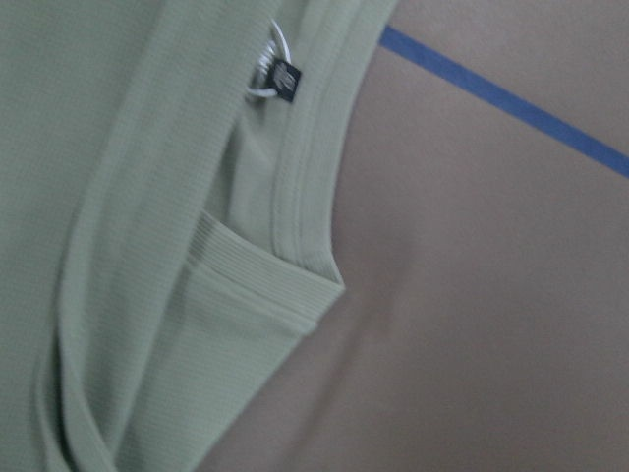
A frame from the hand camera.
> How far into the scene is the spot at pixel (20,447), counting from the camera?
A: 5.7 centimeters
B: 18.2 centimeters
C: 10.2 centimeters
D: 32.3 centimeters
B
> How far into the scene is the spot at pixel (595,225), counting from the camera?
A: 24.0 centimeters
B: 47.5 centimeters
A
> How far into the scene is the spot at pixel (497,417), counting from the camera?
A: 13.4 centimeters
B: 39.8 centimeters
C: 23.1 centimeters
C
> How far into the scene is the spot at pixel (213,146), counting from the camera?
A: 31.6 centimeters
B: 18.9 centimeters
B
